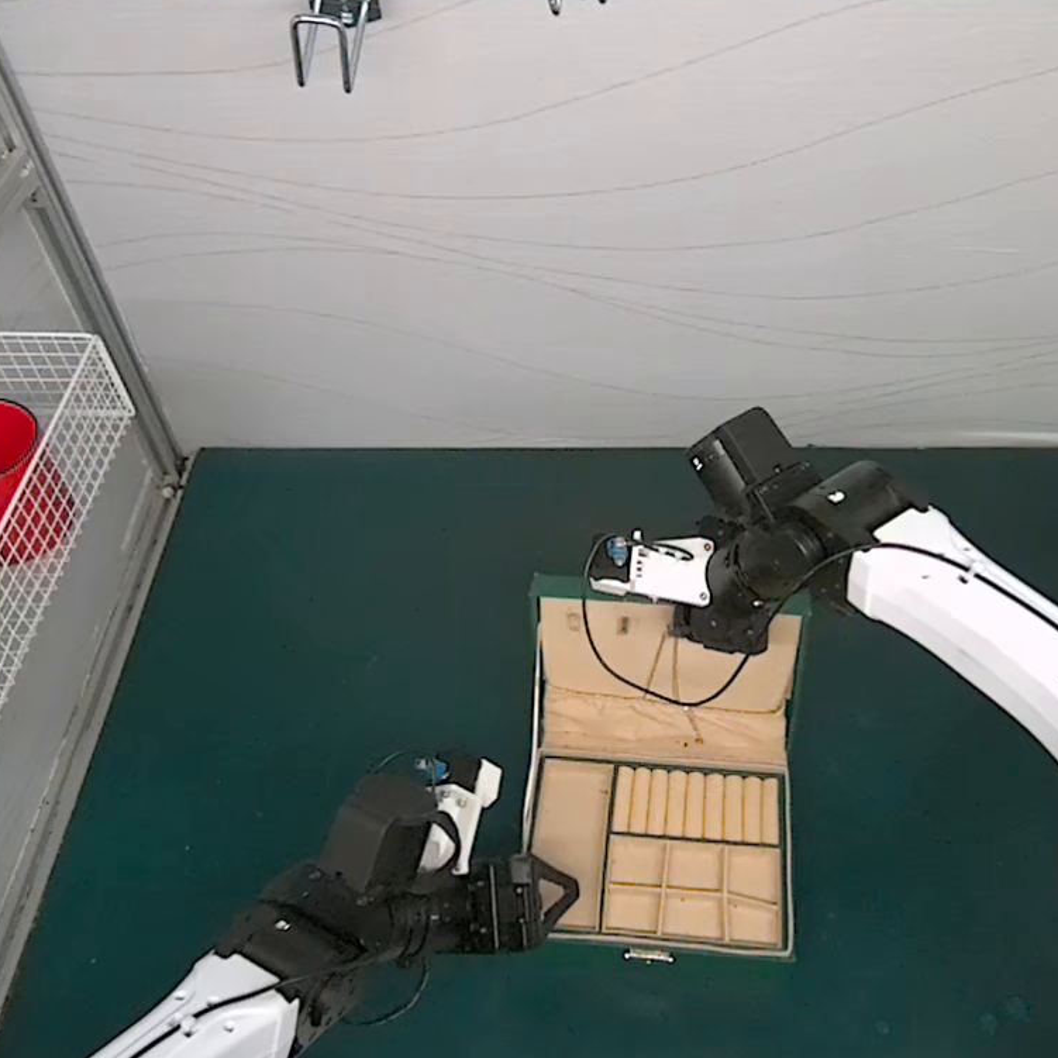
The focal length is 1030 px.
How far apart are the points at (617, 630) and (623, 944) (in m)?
0.249
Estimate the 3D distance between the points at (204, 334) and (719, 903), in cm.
80.0
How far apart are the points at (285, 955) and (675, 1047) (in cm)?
35.3
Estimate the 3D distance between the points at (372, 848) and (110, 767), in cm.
46.7
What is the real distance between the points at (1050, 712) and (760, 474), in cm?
24.1
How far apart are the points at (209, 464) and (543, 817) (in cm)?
63.5
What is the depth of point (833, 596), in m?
0.635
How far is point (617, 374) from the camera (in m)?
1.197
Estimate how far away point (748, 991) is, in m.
0.829
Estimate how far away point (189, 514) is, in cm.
119.9
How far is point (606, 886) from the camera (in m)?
0.843
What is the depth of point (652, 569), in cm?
77.4
